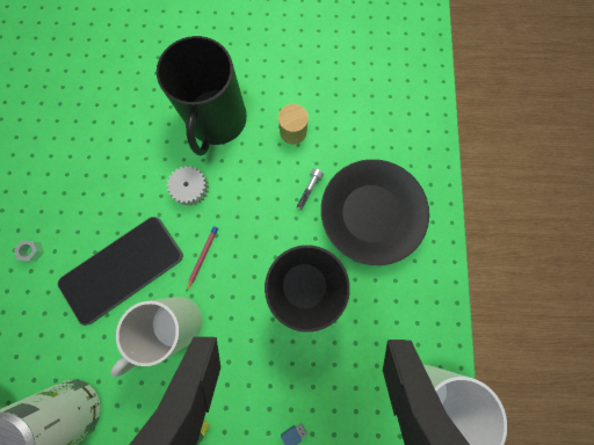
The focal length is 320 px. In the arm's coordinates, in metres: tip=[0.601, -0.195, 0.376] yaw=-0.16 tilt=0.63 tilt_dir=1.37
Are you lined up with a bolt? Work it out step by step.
Bolt: at (310, 187)
Spot straight below the gripper: (296, 301)
Offset right in the picture ≈ 0.018 m
Offset up in the picture ≈ 0.154 m
Picture right, in the arm's axes = (cos(yaw), sin(yaw)) = (cos(-0.16), sin(-0.16)) = (0.987, -0.159)
Picture up, in the arm's axes = (-sin(yaw), cos(yaw)) = (0.159, 0.987)
Move = offset right × picture right + offset up × picture up = 0.018 × (0.987, -0.159) + 0.154 × (0.159, 0.987) = (0.042, 0.149) m
Goal = tip + move = (0.601, -0.195) + (0.042, 0.149) = (0.643, -0.046) m
Length of the move = √(0.042² + 0.149²) = 0.155 m
Lined up (within 0.02 m)? 0.155 ≥ 0.02, so no
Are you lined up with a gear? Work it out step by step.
Gear: at (188, 185)
Spot straight below the gripper: (296, 301)
Offset right in the picture ≈ -0.146 m
Offset up in the picture ≈ 0.152 m
Picture right, in the arm's axes = (cos(yaw), sin(yaw)) = (cos(-0.16), sin(-0.16)) = (0.987, -0.159)
Picture up, in the arm's axes = (-sin(yaw), cos(yaw)) = (0.159, 0.987)
Move = offset right × picture right + offset up × picture up = -0.146 × (0.987, -0.159) + 0.152 × (0.159, 0.987) = (-0.120, 0.173) m
Goal = tip + move = (0.601, -0.195) + (-0.120, 0.173) = (0.481, -0.022) m
Length of the move = √((-0.120)² + 0.173²) = 0.211 m
Lined up (within 0.02 m)? 0.211 ≥ 0.02, so no
